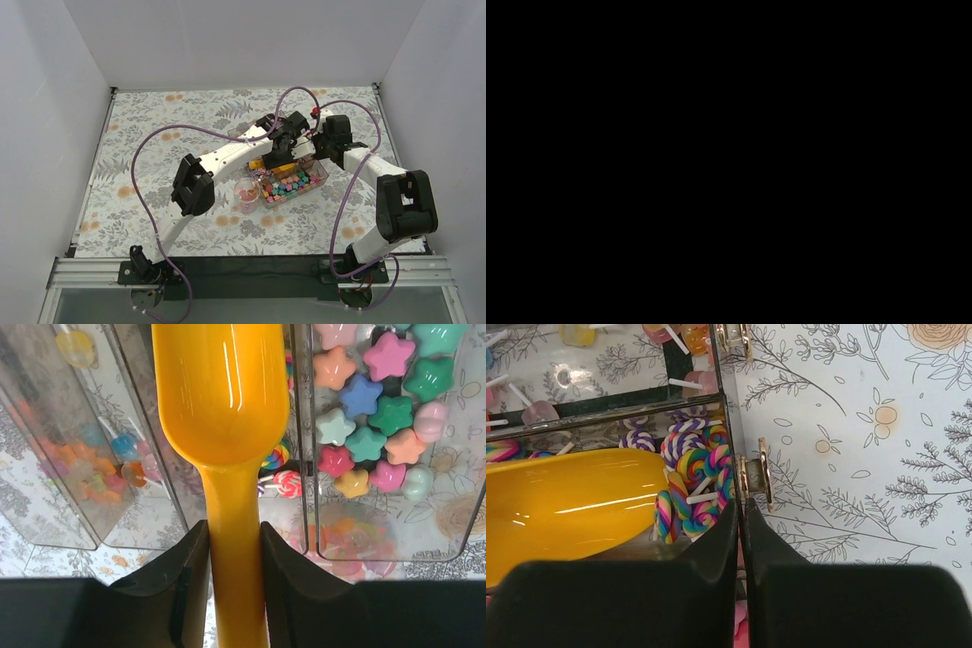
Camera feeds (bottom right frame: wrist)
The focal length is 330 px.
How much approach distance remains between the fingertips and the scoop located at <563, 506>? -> To be level with the scoop located at <563, 506>, the gripper must still advance 1.5 centimeters.
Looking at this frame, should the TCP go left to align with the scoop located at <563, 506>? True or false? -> True.
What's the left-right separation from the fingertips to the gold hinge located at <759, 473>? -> With respect to the gripper tips, the lateral displacement of the gold hinge located at <759, 473> is 0.8 centimeters right.
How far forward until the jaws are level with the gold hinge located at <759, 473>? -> The along-axis distance from the fingertips to the gold hinge located at <759, 473> works out to 1.7 centimeters.
